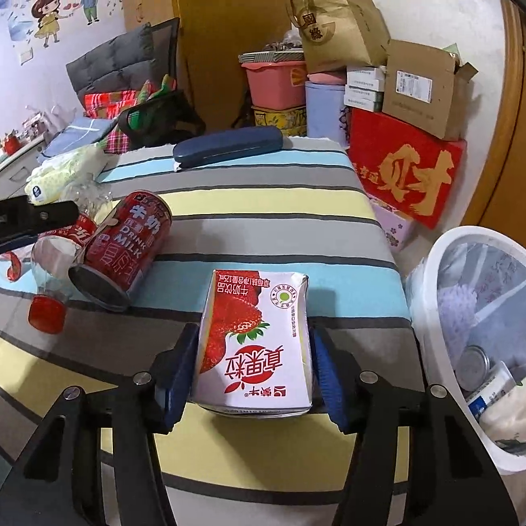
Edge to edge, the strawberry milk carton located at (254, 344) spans 4.7 cm.
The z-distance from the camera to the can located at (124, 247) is 14.1 cm.
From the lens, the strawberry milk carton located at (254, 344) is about 9.9 cm away.
